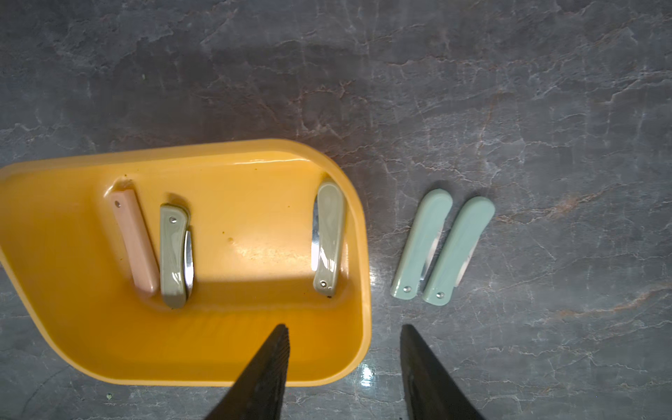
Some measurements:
Input: Between the storage box @ (254, 225) and the table @ (509, 109), what's closest to the camera?
Output: The table.
Input: What's the end-to-end length of the pink knife @ (134, 241)?
Output: Approximately 95 millimetres.
Input: Depth of the grey-green knife @ (174, 254) from the viewer?
Output: Approximately 213 millimetres.
Input: From the camera, how far is the pink knife @ (134, 241)?
Output: Approximately 211 millimetres.
